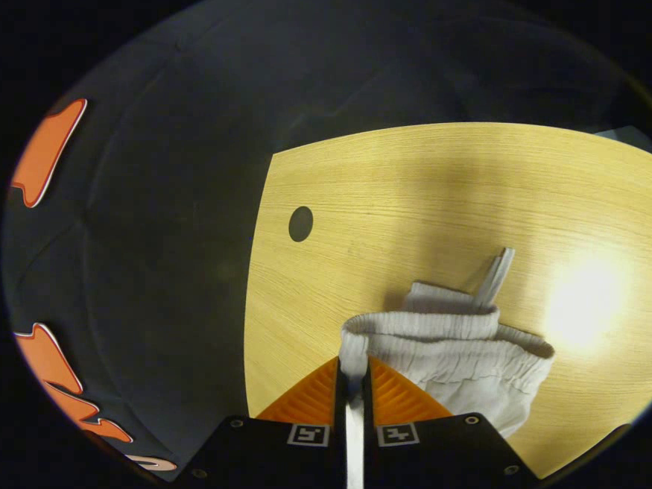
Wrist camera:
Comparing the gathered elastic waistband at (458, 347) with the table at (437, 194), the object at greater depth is the table.
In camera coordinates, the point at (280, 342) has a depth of 35.0 cm.
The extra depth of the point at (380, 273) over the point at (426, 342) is 8.3 cm.
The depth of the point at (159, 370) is 31.5 cm.
